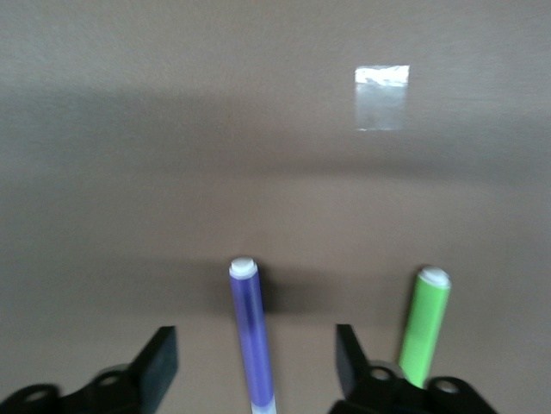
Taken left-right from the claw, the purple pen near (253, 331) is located 0.4 cm left.
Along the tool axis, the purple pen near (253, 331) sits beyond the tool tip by 2.2 cm.
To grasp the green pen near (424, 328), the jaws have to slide right.
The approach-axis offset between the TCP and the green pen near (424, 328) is 2.7 cm.
